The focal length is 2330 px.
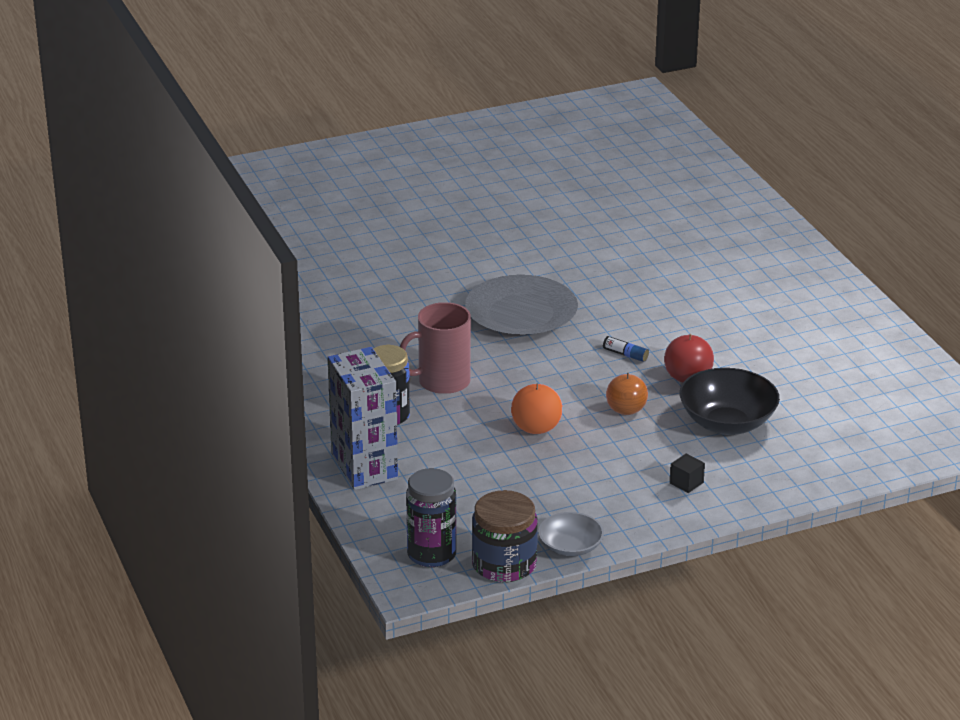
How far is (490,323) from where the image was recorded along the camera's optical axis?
3.63m

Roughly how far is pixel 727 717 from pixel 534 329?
2.471 ft

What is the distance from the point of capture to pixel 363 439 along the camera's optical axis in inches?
127.71

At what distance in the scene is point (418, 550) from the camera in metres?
3.12

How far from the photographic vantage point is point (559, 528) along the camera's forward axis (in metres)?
3.20

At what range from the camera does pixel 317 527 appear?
4279 mm

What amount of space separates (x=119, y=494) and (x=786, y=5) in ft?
9.26

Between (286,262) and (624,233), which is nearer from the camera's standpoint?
(286,262)

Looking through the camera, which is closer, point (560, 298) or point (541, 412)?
point (541, 412)

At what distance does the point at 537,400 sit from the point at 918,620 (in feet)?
3.46

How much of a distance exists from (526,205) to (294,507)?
122.0 centimetres

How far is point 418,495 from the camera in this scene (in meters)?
3.08

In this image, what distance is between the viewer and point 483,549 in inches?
121.60

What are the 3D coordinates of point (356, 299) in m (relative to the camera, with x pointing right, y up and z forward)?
(-0.197, 0.096, 3.711)

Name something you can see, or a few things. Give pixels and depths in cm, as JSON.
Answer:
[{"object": "battery", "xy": [625, 348], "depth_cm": 356.1}, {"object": "block", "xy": [687, 473], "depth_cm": 326.5}]

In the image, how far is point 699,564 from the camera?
4.19 m

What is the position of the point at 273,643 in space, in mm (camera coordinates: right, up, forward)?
(-279, -382, 3142)
